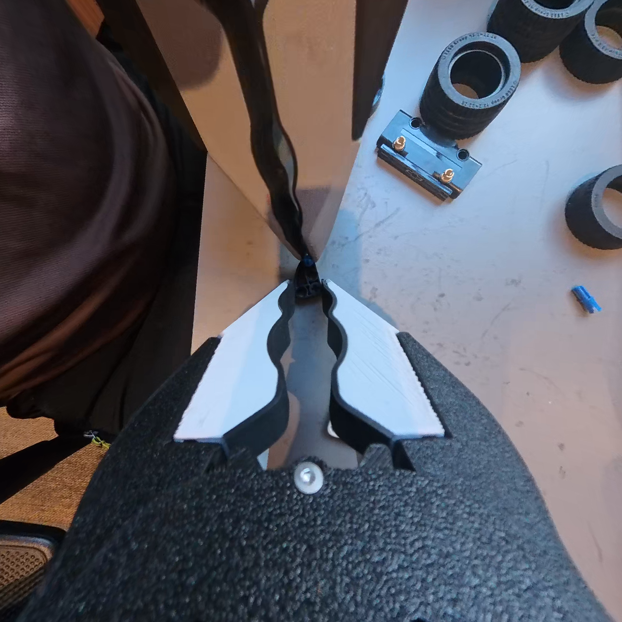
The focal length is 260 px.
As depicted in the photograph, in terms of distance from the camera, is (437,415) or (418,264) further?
(418,264)

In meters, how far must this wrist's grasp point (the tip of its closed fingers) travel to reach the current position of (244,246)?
0.048

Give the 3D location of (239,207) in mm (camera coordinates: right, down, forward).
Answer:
(-43, -63, 159)

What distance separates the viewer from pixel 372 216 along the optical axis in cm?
15.5

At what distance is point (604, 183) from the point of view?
0.135m

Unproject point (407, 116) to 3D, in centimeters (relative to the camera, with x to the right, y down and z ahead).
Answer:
(5.5, -11.1, 14.9)

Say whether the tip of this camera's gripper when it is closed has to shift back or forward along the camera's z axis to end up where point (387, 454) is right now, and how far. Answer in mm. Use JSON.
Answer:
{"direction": "back", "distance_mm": 94}

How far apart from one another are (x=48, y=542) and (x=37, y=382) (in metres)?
0.123

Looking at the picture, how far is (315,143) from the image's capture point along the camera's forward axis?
8.9 centimetres

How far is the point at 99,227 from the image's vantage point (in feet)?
0.588

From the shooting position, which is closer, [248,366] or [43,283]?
[248,366]

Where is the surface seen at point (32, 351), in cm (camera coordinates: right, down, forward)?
(-19.1, 2.7, 17.9)

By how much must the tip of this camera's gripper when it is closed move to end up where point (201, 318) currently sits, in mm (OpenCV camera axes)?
(-65, 19, 3)

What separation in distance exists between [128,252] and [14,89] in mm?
97

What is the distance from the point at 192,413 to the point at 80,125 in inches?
8.26

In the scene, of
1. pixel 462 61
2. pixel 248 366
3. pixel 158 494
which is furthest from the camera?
pixel 462 61

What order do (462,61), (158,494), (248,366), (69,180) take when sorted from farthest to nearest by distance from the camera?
(69,180)
(462,61)
(248,366)
(158,494)

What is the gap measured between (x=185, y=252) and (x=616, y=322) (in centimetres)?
31.9

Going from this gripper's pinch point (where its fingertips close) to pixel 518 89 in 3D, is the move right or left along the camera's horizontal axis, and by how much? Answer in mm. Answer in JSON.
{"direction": "right", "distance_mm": 124}

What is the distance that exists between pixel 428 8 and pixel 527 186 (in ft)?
0.411

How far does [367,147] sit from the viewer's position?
0.157 metres

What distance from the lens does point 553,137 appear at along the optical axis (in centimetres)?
15.2

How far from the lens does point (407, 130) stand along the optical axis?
0.149 metres

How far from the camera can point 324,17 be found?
0.217ft

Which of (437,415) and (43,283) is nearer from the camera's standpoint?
(437,415)

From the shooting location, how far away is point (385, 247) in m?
0.154
